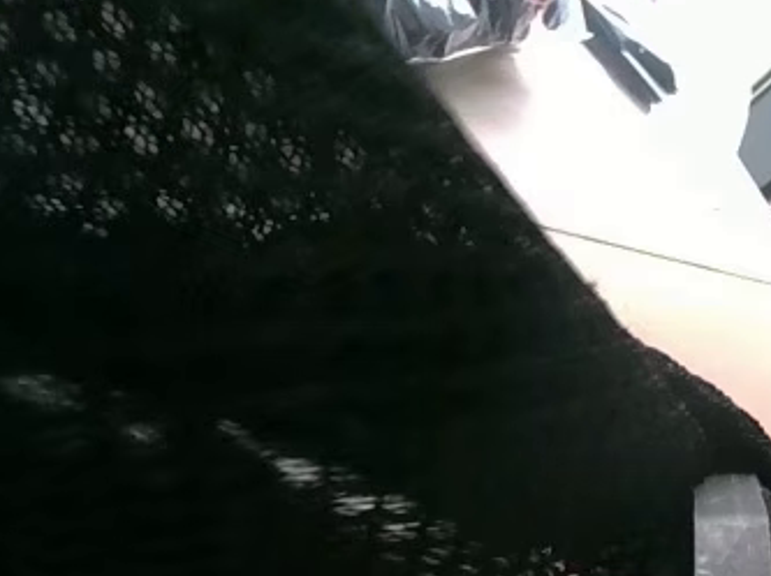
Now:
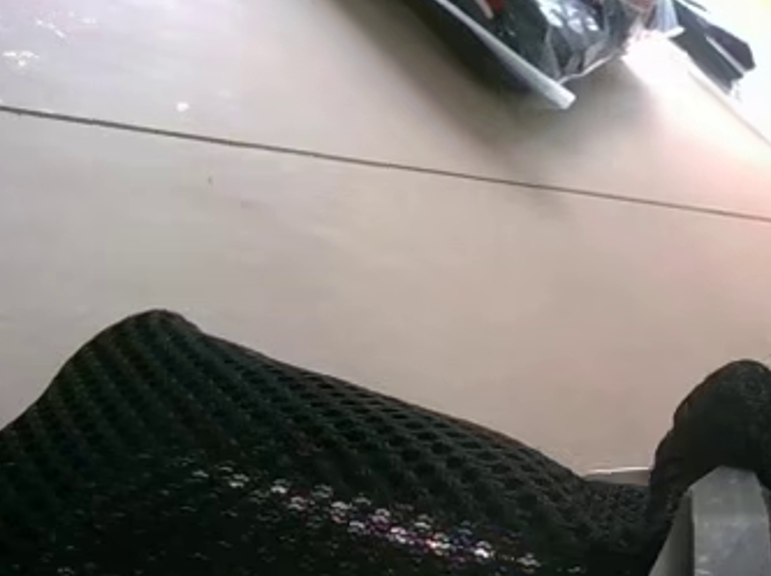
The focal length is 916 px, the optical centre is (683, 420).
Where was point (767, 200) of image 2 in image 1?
[667, 234]
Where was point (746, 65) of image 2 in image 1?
[666, 89]
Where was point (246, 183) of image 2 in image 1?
out of view
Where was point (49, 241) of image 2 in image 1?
out of view
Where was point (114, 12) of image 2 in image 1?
out of view
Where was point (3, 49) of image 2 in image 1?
out of view
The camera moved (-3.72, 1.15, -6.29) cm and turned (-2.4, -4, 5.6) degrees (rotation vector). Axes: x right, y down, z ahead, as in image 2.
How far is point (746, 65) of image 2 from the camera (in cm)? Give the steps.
In image 1: (666, 89)
Lens distortion: small
Without the rotation = (666, 89) rotated by (2.4, 4, -5.6) degrees = (695, 45)
Disparity in x = 695 - 746 = -51 px
Pixels from centre = 695 - 683 = 12 px
Depth = (focal length * move right - pixels from centre * move ahead) / disparity = (916 * (-3.72) - 12 * (-6.29)) / (-51) = (-3407.52 - (-75.48)) / (-51) = -3332.04 / (-51) = 65.3 cm
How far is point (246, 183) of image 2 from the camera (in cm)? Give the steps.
In image 1: out of view, so can't triangulate
Depth ≈ 24.5 cm
